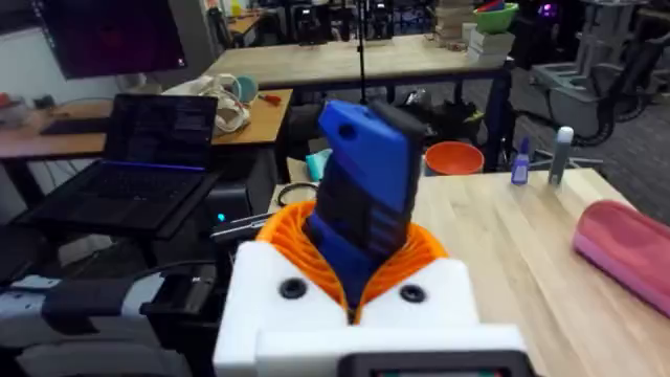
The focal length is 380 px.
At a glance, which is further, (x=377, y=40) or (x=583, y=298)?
(x=377, y=40)

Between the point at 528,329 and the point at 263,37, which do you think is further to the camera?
the point at 263,37

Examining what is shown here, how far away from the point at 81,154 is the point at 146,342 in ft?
4.279

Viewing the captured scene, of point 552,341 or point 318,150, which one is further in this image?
point 318,150

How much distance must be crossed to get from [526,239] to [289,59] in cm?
192.5

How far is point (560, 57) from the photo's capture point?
4.172m

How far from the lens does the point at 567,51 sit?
13.574 feet

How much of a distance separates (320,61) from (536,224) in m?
1.760

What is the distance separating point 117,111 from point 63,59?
0.920 metres

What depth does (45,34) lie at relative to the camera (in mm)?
1585

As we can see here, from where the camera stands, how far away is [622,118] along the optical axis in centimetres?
192.1

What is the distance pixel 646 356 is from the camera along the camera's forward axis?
51.9 centimetres

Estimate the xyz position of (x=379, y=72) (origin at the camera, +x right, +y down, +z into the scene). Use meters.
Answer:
(0.213, -0.589, 2.047)

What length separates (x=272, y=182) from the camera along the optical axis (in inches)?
69.22

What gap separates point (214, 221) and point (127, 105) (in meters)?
0.600

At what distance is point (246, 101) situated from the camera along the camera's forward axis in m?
1.633

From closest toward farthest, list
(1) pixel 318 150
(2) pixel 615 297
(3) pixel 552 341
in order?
1. (3) pixel 552 341
2. (2) pixel 615 297
3. (1) pixel 318 150

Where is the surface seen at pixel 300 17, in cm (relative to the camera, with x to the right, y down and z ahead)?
(-26.0, -111.5, 257.3)

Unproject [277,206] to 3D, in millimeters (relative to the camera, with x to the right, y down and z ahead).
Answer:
(-136, 53, 845)

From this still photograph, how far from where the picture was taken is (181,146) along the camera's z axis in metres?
0.963

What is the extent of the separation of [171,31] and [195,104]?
0.806 m

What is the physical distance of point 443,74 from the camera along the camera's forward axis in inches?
81.08

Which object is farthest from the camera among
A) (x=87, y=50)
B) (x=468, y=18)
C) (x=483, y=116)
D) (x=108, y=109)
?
(x=483, y=116)
